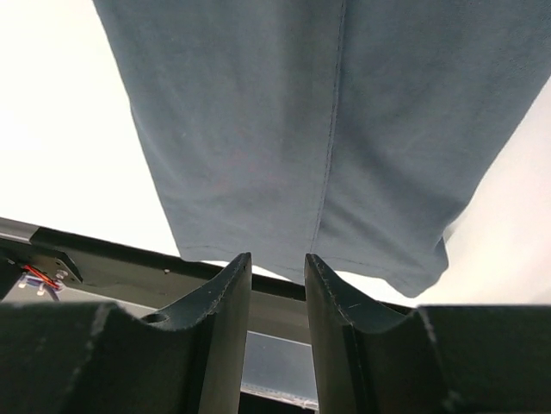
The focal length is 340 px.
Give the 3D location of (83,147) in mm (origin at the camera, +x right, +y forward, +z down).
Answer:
(-157, 279, -45)

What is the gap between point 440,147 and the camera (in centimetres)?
20.1

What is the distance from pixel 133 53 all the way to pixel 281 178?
12.3 cm

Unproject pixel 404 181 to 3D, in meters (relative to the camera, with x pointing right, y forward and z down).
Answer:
(0.094, 0.230, -0.014)

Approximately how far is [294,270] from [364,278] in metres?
0.076

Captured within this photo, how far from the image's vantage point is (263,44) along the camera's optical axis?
16.2cm

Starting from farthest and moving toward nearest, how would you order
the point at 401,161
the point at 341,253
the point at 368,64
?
the point at 341,253, the point at 401,161, the point at 368,64

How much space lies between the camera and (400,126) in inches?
7.66

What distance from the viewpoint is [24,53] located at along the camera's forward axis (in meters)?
0.214

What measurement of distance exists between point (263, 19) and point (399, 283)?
28.2cm

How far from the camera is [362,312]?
0.262 ft

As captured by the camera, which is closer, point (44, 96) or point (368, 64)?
point (368, 64)

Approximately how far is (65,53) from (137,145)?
0.076m

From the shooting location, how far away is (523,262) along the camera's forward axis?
28.0 centimetres

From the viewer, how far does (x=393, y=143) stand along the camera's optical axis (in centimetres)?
20.5

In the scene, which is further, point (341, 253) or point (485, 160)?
point (341, 253)

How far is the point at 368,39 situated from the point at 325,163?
8.9 cm

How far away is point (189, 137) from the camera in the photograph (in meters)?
0.229

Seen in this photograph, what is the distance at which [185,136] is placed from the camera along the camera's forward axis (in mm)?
229

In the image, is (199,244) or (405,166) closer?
(405,166)

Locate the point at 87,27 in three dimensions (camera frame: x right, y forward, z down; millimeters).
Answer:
(-104, 189, -99)

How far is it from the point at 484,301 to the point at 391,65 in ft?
0.983

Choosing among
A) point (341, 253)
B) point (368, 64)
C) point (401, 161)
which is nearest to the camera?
point (368, 64)
